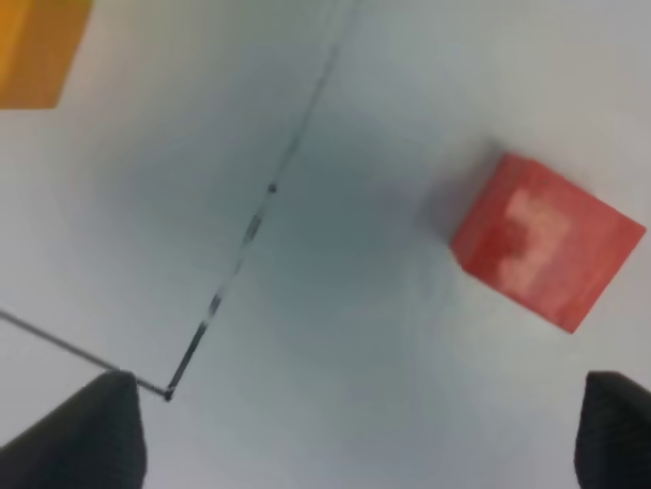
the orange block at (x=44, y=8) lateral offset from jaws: left 10.1 cm
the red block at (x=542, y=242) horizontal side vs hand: right
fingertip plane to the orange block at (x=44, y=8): 12.4 cm
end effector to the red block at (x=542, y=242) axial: 8.3 cm
